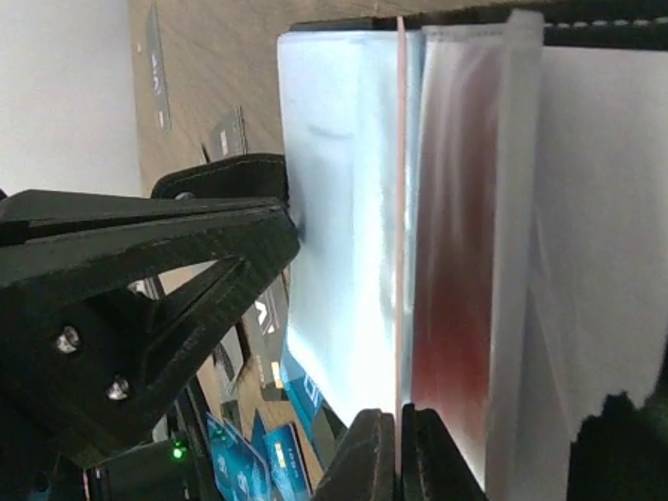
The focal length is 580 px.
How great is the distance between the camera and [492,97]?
84 mm

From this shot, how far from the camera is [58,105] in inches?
23.25

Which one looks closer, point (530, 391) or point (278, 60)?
point (530, 391)

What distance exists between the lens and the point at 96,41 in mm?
576

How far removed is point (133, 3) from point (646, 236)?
52.0 centimetres

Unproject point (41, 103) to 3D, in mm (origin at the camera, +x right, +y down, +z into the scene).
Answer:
(-283, -143, 584)

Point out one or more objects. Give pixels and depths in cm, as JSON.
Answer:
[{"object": "red credit card", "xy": [401, 173], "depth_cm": 11.2}, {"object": "sleeves", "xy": [339, 203], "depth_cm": 14.0}]

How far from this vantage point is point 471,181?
0.091m

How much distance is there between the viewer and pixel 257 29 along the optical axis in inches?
8.44

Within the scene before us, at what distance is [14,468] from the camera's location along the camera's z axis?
0.492 feet

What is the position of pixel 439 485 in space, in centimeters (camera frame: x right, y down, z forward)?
(1.2, 2.8, 6.8)

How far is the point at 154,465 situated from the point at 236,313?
0.319m

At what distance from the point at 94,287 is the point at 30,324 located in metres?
0.016

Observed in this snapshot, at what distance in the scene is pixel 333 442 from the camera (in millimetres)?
192

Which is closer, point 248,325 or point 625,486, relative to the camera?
point 625,486

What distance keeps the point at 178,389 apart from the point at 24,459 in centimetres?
4.0

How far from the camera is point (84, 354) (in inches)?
6.30

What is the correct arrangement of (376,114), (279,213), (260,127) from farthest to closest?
(260,127), (279,213), (376,114)
